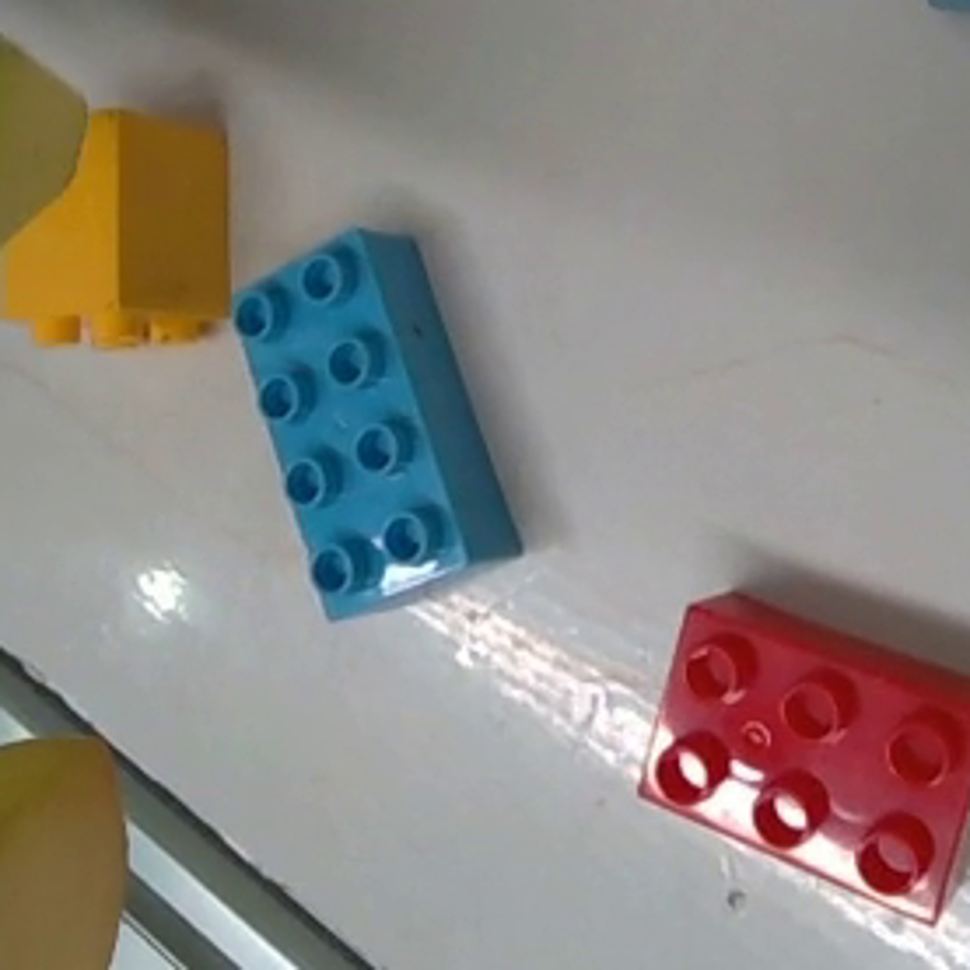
In comparison with the small blue brick at (x=362, y=390), is the yellow lego at (x=127, y=264) positioned left or right in the photo? -> Left
Considering only width, is the small blue brick at (x=362, y=390) too wide to pass between fingers opened to 1.5 cm? True or false? -> True
